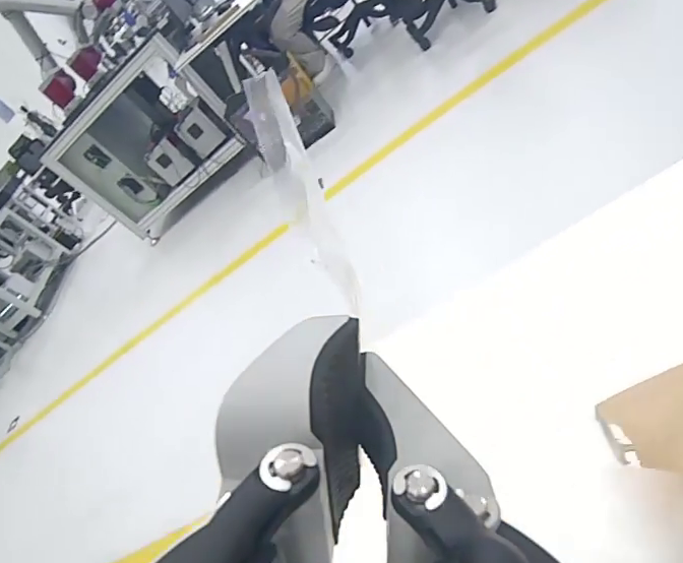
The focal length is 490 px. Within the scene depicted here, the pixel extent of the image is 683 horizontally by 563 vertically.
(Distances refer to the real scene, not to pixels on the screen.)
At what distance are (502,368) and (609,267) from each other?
15.5 cm

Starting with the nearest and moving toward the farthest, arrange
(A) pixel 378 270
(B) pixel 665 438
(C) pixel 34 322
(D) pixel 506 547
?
(D) pixel 506 547 < (B) pixel 665 438 < (A) pixel 378 270 < (C) pixel 34 322

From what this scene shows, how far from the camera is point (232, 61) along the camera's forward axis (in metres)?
2.993

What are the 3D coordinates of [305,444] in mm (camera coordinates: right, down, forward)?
(-7, 33, 96)

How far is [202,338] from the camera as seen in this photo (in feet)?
7.791

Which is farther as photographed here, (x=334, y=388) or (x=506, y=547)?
(x=334, y=388)

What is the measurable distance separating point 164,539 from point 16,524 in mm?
1422

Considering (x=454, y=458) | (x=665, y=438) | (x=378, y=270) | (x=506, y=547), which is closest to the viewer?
(x=506, y=547)

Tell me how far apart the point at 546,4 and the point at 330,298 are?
161.6 cm

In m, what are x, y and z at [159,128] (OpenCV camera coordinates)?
(-1.258, -1.045, 3.559)

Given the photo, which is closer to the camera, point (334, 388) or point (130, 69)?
point (334, 388)

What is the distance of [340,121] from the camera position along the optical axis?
2.835 m

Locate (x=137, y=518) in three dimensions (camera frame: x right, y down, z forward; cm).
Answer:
(-82.8, 94.9, 185.0)

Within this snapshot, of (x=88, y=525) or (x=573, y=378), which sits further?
(x=88, y=525)

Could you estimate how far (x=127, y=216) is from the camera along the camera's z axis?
364.6 centimetres

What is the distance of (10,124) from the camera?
5.153 meters

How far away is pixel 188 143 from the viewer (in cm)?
337.2

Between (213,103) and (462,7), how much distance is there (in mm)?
1492

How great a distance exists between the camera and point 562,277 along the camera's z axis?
1.778 ft

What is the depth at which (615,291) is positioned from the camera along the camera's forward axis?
0.490m

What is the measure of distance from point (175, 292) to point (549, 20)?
2.322m

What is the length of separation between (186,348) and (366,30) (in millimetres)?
2378

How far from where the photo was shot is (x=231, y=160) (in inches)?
142.46
